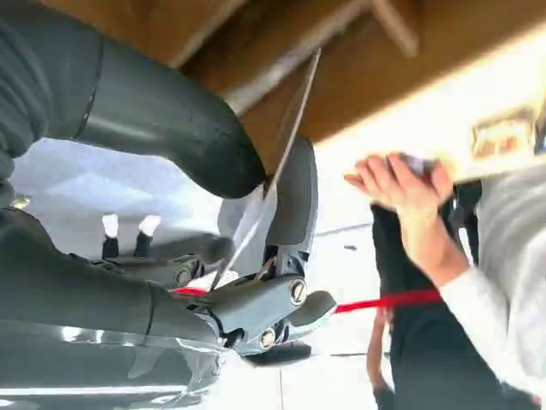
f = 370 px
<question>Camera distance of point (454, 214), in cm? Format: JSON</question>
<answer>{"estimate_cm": 101.9}</answer>
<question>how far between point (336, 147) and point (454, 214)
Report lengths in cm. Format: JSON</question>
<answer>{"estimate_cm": 70.3}</answer>
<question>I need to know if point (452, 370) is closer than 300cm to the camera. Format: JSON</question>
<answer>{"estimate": true}</answer>
